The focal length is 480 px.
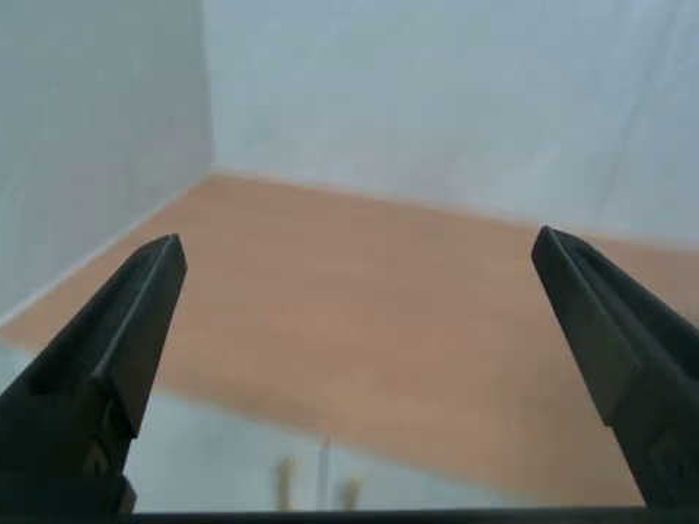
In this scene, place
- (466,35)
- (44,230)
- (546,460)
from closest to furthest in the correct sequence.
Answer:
1. (546,460)
2. (44,230)
3. (466,35)

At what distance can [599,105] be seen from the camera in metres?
0.810

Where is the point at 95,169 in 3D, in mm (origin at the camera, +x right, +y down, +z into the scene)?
(-390, -142, 706)

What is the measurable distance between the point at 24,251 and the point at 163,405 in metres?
0.299

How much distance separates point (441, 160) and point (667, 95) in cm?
37.1

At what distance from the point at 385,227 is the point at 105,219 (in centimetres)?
47.0

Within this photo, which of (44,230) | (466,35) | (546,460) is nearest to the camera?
(546,460)

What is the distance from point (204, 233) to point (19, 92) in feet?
1.043

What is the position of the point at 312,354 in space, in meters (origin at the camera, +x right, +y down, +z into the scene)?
(-0.045, 0.111, 0.566)

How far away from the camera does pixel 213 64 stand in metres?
0.933

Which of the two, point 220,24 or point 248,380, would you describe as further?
point 220,24

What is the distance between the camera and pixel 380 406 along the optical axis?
1.671 ft

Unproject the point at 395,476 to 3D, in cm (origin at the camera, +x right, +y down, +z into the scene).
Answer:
(4.8, 22.6, 49.6)

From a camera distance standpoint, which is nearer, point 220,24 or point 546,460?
point 546,460

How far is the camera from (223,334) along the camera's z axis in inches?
22.88

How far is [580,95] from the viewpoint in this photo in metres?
0.808

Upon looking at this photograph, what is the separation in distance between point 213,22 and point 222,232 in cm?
42.1

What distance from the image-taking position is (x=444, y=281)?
724 mm

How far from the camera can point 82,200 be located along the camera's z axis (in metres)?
0.694

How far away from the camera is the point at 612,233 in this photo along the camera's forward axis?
92.1cm

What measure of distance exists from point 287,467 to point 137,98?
24.24 inches

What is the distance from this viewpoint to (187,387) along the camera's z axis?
1.663ft
